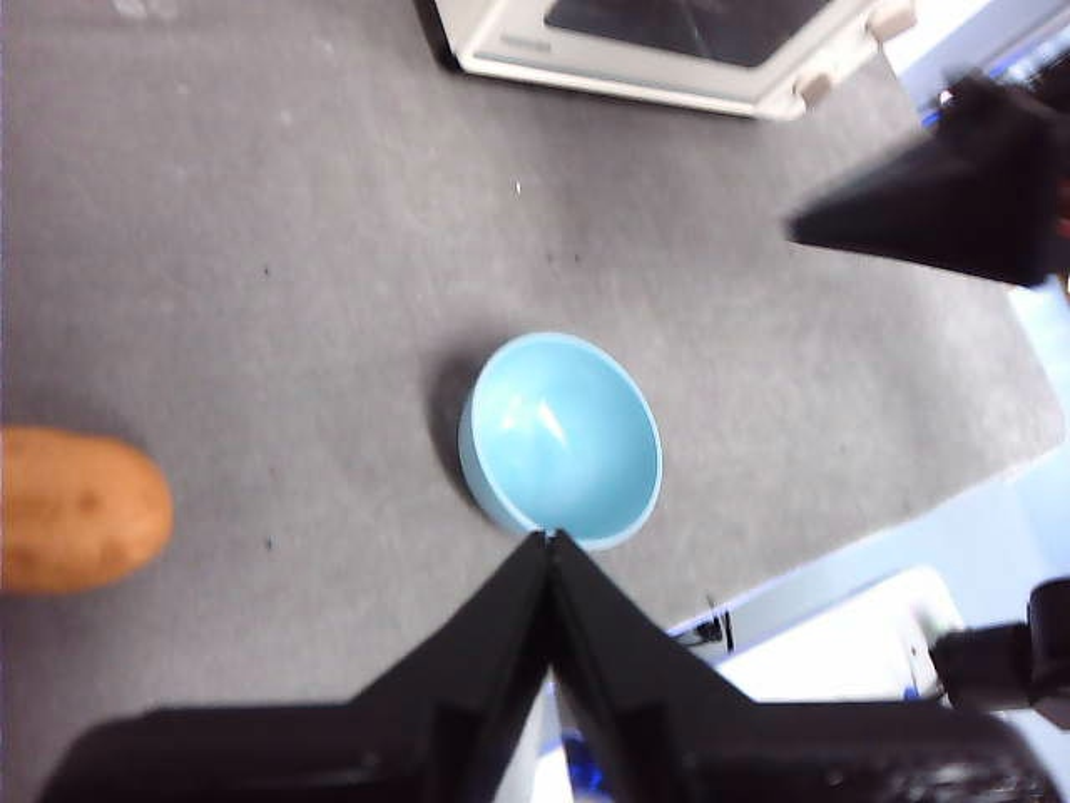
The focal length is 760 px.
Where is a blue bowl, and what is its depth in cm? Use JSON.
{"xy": [559, 442], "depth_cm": 45.8}
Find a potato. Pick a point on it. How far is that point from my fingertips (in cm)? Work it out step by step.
Where the fingertips would meet: at (553, 585), depth: about 12.3 cm
Potato: at (87, 502), depth: about 27.4 cm
Forward = object depth - fingertip depth = 27.4 - 12.3 = 15.1 cm
Right of the fingertips: about -16.6 cm
Down from the fingertips: about 0.6 cm
Straight-line distance = sqrt(forward^2 + right^2 + down^2) = sqrt(15.1^2 + (-16.6)^2 + 0.6^2) = 22.4 cm
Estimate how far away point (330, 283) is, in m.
0.421
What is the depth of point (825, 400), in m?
0.618
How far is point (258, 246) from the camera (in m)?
0.406
